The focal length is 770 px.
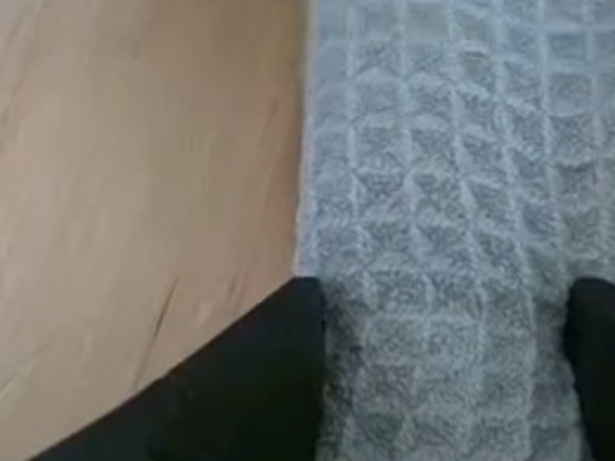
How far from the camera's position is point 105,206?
11.9cm

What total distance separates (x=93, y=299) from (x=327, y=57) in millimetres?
52

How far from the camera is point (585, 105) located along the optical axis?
12.5 centimetres

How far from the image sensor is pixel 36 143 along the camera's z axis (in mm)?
124

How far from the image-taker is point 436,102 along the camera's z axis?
0.121 m

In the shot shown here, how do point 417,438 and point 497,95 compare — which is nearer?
point 417,438

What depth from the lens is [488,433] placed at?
0.103 m

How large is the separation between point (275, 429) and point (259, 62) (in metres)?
0.067

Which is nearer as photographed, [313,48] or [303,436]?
[303,436]

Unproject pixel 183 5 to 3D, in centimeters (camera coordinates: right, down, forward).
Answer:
(-2.1, -3.8, 13.1)

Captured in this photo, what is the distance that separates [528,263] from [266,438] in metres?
0.055

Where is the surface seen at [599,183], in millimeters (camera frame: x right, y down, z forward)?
(47, -8, 120)

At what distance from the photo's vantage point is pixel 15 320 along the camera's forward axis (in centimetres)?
11.5

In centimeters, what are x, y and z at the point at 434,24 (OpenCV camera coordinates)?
(2.1, -3.4, 12.7)

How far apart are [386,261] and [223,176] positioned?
2.9 cm

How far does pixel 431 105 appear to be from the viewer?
121mm

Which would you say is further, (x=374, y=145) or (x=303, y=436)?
(x=374, y=145)

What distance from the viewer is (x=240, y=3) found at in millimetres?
131

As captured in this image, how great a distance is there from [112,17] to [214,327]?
0.057 metres

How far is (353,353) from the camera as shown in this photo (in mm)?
106

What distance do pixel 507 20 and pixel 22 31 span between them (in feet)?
0.270
